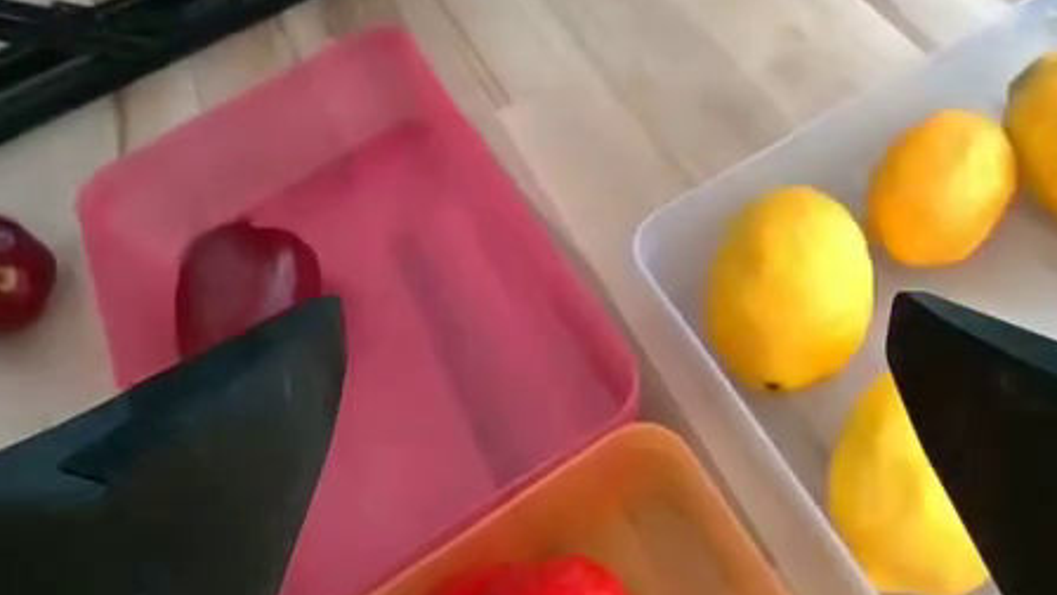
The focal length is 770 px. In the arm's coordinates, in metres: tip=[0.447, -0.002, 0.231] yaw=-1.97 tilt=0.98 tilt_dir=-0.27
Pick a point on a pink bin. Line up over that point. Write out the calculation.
Pink bin: pixel (340, 157)
Where the gripper would land: (699, 584)
Error right in the picture ≈ -0.187 m
Error up in the picture ≈ 0.230 m
Picture right, in the arm's axes = (cos(yaw), sin(yaw)) = (cos(-1.97), sin(-1.97)) = (-0.389, -0.921)
Picture up, in the arm's axes = (-sin(yaw), cos(yaw)) = (0.921, -0.389)
Move = error right * picture right + error up * picture up = -0.187 * (-0.389, -0.921) + 0.230 * (0.921, -0.389) = (0.285, 0.083) m
Target = tip + move = (0.447, -0.002) + (0.285, 0.083) = (0.732, 0.081) m
Length of the move = sqrt(0.285^2 + 0.083^2) = 0.297 m
Lined up already (within 0.02 m)? 0.297 >= 0.02, so no
